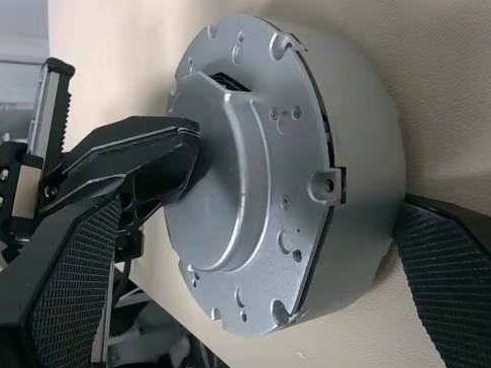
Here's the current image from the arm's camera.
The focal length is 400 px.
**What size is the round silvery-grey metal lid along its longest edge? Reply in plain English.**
Roughly 8.2 centimeters at its longest.

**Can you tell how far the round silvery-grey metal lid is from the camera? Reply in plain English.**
Depth: 9.7 centimeters.

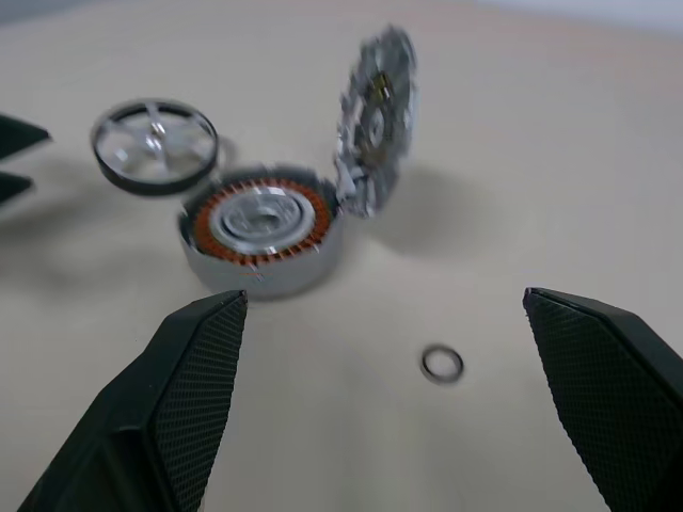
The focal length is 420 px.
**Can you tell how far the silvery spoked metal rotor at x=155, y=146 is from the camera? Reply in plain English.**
Depth: 28.0 centimeters.

